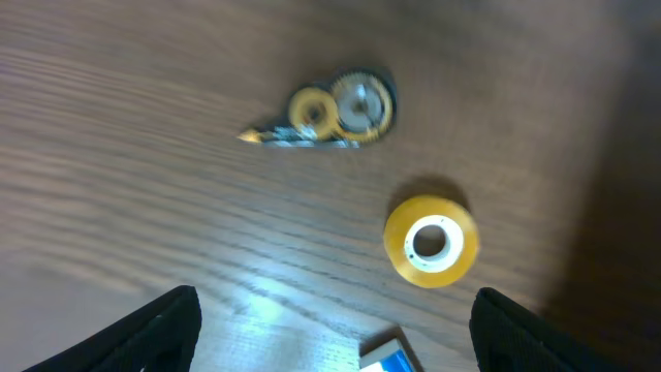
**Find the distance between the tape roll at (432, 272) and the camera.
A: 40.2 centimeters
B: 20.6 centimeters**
B: 20.6 centimeters

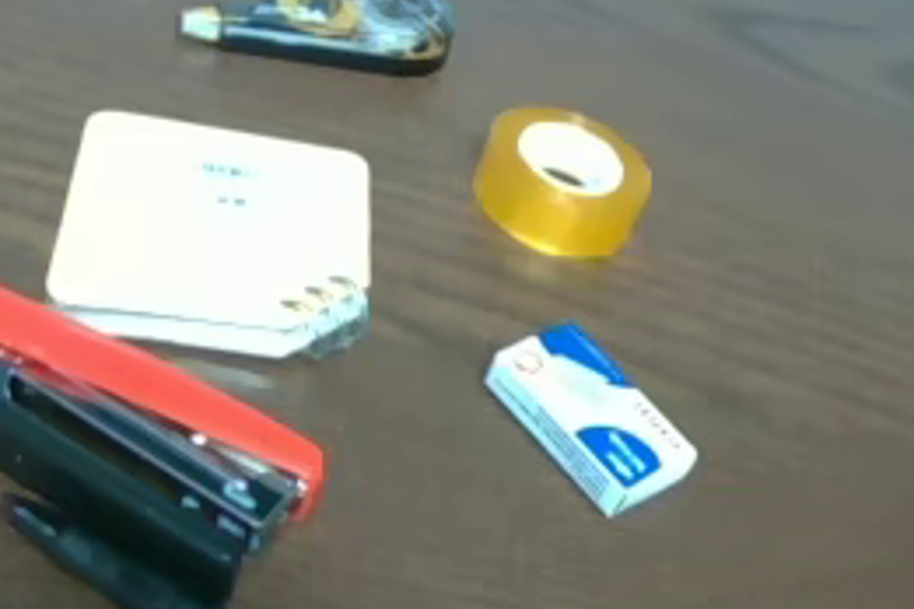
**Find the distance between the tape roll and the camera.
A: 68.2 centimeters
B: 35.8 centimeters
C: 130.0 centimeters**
B: 35.8 centimeters

